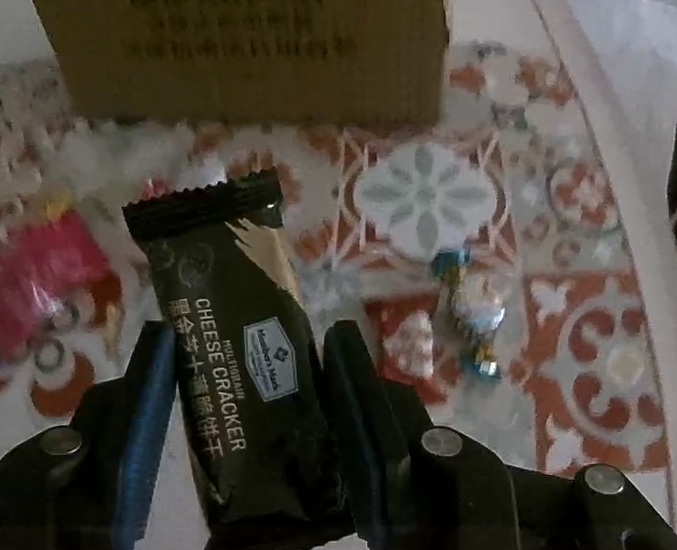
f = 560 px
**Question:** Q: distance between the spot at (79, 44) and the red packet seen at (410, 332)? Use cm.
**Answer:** 24.1 cm

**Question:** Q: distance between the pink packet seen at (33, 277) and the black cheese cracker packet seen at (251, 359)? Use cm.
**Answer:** 17.6 cm

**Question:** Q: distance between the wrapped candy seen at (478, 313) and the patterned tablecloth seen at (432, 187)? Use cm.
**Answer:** 8.8 cm

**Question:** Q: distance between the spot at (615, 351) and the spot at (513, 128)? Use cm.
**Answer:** 14.7 cm

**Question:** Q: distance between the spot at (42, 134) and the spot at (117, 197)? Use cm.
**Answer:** 10.5 cm

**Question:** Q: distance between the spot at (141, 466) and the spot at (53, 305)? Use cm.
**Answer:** 20.1 cm

